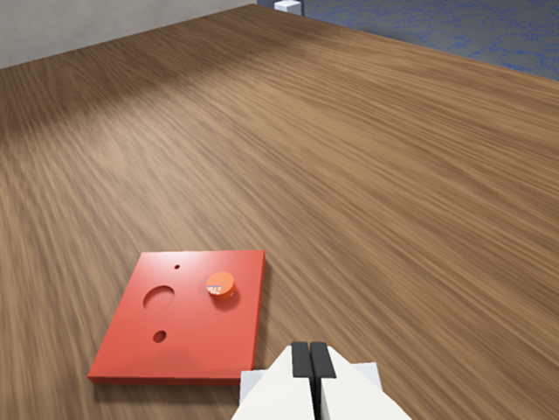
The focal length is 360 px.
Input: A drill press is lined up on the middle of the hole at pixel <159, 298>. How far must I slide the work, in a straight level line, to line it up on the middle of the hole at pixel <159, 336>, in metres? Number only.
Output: 0.029
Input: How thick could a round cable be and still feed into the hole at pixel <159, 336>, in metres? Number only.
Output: 0.008
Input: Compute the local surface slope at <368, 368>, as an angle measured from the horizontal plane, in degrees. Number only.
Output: 1
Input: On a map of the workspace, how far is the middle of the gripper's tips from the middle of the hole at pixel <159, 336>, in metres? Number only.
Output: 0.102
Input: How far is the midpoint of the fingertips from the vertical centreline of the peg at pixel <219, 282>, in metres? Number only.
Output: 0.097
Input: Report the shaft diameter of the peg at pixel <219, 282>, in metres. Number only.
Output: 0.018
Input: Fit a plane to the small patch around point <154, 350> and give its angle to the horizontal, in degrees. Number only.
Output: 0
